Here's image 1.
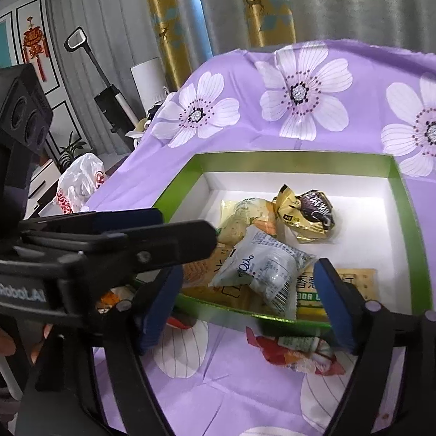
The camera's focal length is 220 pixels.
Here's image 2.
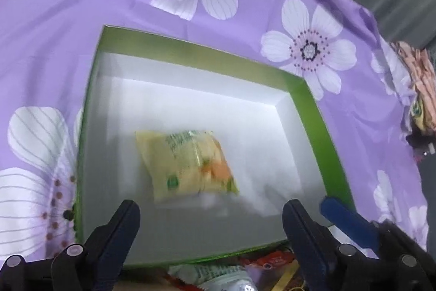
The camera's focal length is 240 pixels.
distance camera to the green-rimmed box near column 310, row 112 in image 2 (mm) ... 297
